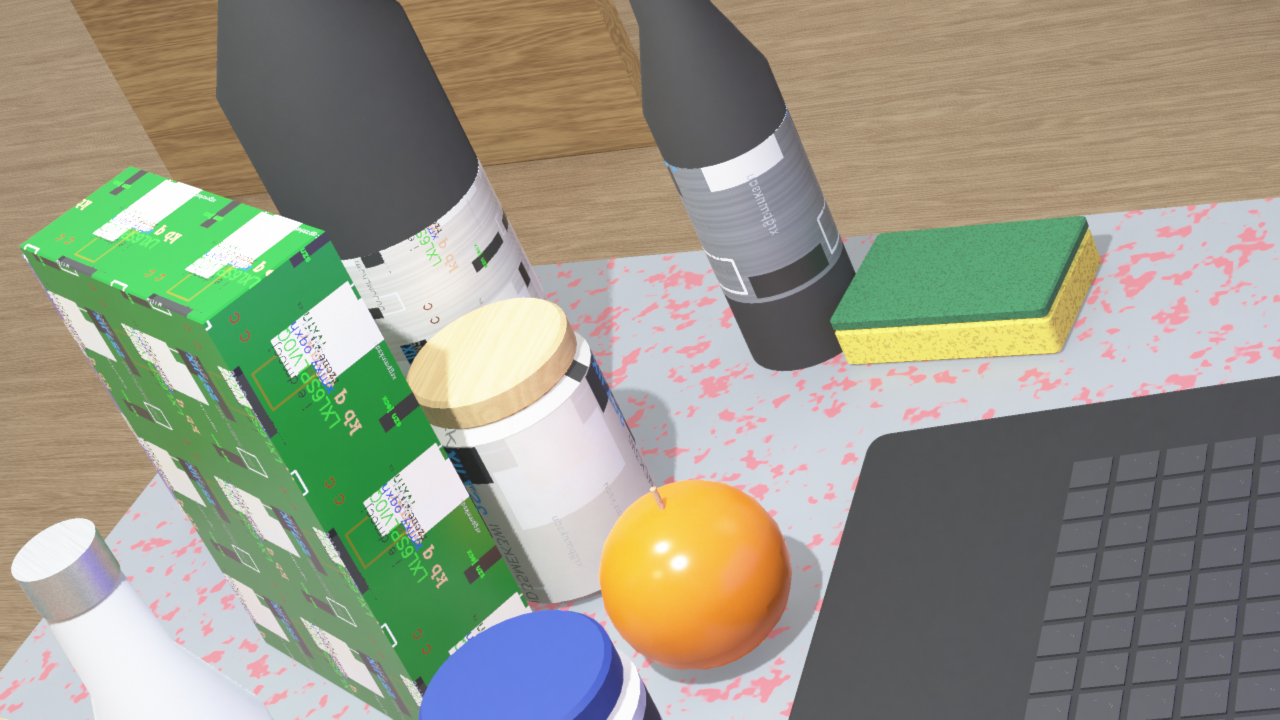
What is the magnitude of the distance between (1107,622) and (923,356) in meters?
0.228

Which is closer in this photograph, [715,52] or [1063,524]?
[1063,524]

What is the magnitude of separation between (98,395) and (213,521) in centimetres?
201.6

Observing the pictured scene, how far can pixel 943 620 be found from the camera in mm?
955

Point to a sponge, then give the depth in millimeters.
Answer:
(967, 292), 1103 millimeters

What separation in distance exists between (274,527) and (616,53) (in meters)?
1.965

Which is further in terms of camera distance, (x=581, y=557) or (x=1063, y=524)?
(x=581, y=557)

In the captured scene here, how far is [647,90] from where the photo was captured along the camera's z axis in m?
1.096

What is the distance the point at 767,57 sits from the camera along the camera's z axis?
10.075 feet

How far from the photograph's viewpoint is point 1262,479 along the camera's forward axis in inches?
37.30

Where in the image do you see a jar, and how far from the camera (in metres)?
(532, 441), 1.025 metres

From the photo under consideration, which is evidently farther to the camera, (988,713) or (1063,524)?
(1063,524)

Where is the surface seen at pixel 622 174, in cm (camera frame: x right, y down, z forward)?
(-2.1, -22.0, 296.9)

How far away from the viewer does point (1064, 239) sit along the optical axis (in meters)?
1.107

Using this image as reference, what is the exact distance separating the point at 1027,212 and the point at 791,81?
1.710ft

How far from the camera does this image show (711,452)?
112.8 cm

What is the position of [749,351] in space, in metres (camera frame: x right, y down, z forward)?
(0.052, -0.004, 1.184)

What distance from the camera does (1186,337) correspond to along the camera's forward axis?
1.060m

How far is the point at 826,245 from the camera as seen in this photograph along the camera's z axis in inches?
44.61
